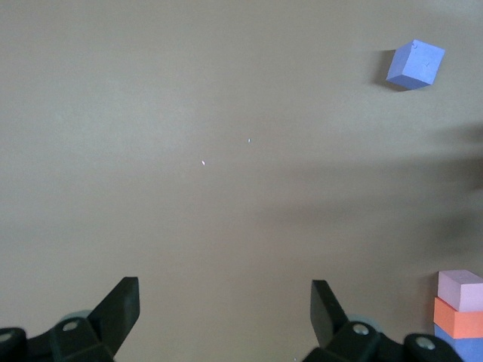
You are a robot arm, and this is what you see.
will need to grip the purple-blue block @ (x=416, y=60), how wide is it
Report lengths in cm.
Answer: approximately 8.2 cm
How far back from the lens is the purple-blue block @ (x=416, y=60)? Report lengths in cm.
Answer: approximately 50.9 cm
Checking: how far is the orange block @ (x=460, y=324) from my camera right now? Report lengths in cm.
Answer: approximately 57.2 cm
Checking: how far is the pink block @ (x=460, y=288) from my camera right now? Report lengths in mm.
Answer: approximately 562 mm
